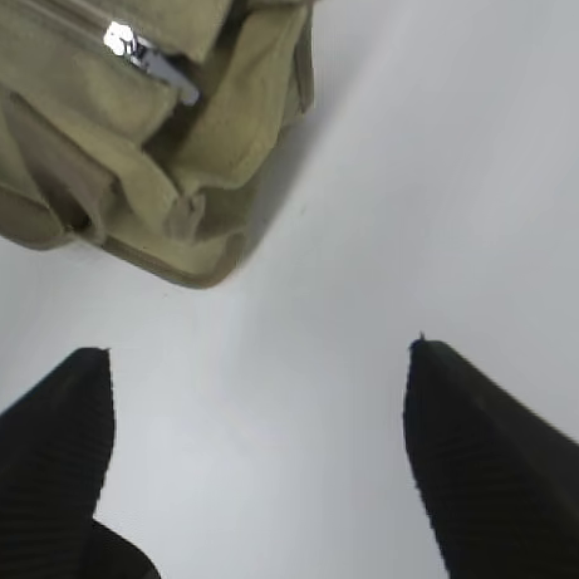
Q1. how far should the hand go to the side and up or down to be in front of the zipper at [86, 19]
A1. 63 millimeters left, then 61 millimeters up

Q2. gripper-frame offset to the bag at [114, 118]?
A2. 51 millimeters left, then 28 millimeters up, then 133 millimeters forward

